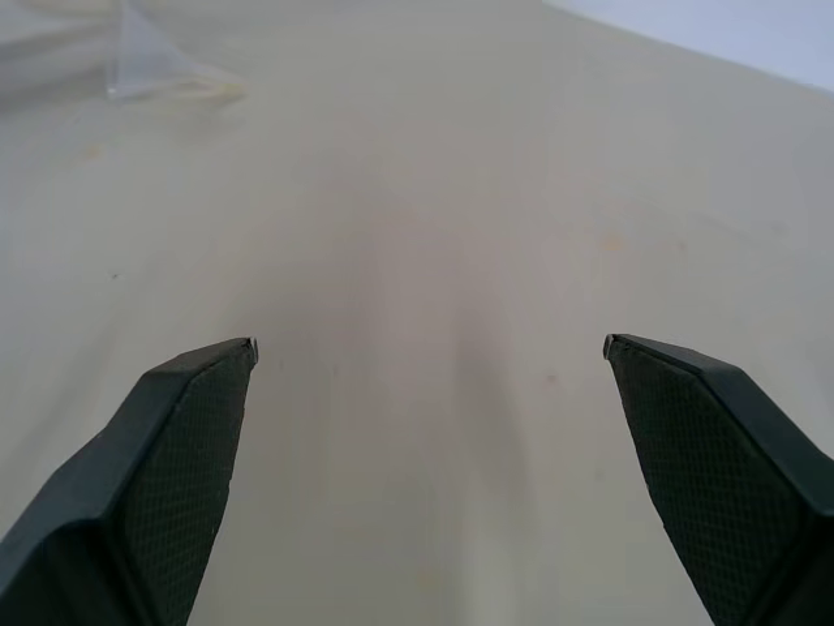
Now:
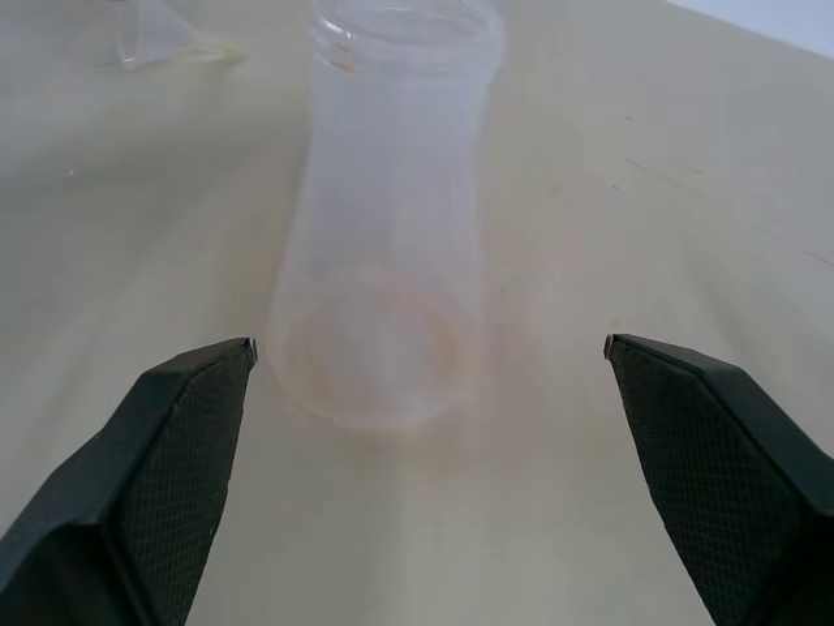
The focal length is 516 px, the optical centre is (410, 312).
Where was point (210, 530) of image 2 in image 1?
on the gripper
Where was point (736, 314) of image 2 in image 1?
[734, 349]
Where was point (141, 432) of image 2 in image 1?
on the gripper
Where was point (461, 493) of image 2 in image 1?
[404, 532]
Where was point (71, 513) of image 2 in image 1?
on the gripper
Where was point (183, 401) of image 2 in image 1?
on the gripper
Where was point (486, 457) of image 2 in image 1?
[438, 491]
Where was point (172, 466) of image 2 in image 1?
on the gripper
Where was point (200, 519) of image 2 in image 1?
on the gripper
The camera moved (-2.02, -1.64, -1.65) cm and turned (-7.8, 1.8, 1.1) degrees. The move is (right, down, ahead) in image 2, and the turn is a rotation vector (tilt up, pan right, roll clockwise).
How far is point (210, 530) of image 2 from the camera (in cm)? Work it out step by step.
Match in image 1: it moves with the camera, so can't triangulate
Estimated depth ≈ 7.9 cm
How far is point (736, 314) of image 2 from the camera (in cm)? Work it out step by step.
Match in image 1: (734, 349)
Lens distortion: small
With the camera's turn undone = (734, 349) rotated by (7.8, -1.8, -1.1) degrees = (712, 273)
Disparity in y = 273 − 314 = -41 px
Pixels from centre = 273 − 312 = -39 px
Depth = (focal length × move down − pixels from centre × move ahead) / disparity = (516 × (-1.64) − (-39) × (-1.65)) / (-41) = (-846.24 − 64.35) / (-41) = -910.59 / (-41) = 22.2 cm
